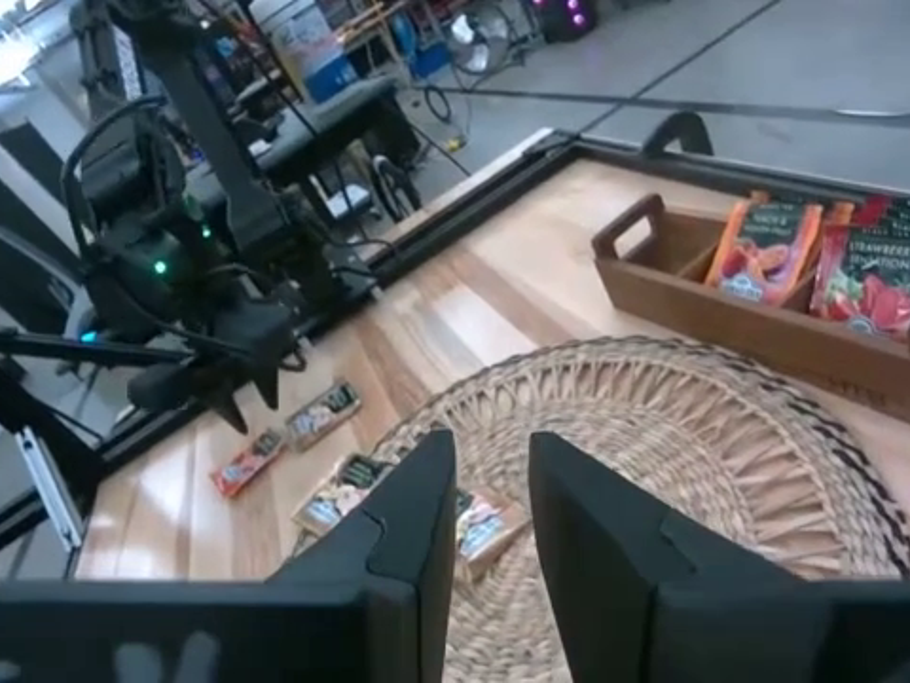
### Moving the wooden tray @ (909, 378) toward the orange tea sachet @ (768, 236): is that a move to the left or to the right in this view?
left

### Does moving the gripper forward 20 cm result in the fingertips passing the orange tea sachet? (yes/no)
no

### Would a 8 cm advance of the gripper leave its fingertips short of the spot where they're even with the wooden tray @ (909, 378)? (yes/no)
yes

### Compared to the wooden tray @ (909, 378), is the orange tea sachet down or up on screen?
up

